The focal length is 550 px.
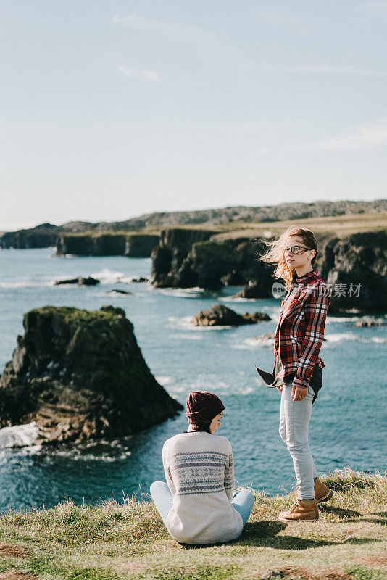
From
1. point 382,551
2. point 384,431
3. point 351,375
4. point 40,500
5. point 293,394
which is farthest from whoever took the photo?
point 351,375

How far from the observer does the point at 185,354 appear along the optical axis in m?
50.8

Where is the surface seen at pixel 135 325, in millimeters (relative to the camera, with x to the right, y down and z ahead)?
(-6951, 4274, 65875)

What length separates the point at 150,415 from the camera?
32000mm

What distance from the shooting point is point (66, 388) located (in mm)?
31531

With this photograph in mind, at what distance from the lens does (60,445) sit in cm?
2880

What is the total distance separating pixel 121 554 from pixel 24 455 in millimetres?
22023

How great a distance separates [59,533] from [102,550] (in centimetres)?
136

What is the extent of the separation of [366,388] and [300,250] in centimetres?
3385

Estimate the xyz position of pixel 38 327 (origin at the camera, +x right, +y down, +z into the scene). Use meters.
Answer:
(-9.35, 2.26, 33.41)

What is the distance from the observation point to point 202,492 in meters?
6.77

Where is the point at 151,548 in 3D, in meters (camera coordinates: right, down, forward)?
(-0.57, 3.54, 7.57)

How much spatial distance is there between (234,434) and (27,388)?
12.3m

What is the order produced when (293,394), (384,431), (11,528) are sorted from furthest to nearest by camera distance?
(384,431), (11,528), (293,394)

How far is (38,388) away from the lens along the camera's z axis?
32.2 meters

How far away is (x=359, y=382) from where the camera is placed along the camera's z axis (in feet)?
133

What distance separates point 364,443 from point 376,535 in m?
23.1

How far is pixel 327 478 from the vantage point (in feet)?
33.4

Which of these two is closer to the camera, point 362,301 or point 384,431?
point 384,431

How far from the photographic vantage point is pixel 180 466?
22.2 feet

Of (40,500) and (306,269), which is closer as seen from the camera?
(306,269)

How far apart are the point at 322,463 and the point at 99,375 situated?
1313cm

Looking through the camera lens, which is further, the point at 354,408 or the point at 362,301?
the point at 362,301
